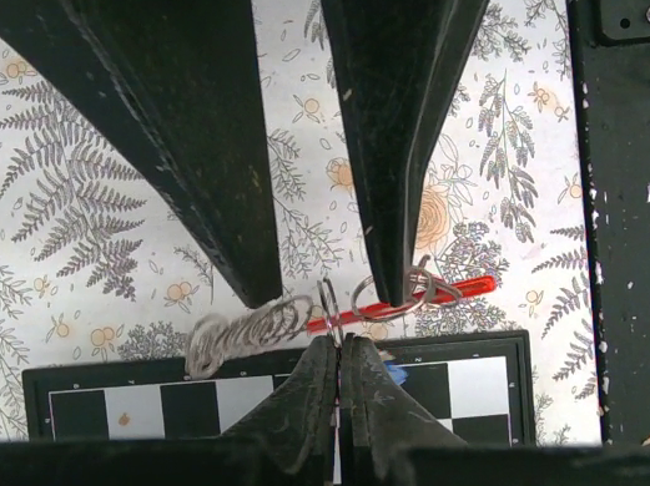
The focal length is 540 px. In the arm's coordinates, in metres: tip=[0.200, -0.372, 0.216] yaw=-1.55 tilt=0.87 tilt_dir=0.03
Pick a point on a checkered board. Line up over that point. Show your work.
Checkered board: pixel (115, 400)
Where the gripper would land: (356, 310)
Offset right in the picture ≈ -0.150 m
Offset up in the picture ≈ -0.056 m
Picture right, in the arm's axes = (cos(yaw), sin(yaw)) = (cos(-1.55), sin(-1.55)) = (0.021, -1.000)
Picture up, in the arm's axes = (-sin(yaw), cos(yaw)) = (1.000, 0.021)
Move = offset right × picture right + offset up × picture up = -0.150 × (0.021, -1.000) + (-0.056) × (1.000, 0.021) = (-0.059, 0.149) m
New position = tip + move = (0.200, -0.372) + (-0.059, 0.149) = (0.141, -0.223) m
Length of the move = √((-0.059)² + 0.149²) = 0.160 m
Lined up to begin with (within 0.02 m)? 0.160 ≥ 0.02, so no
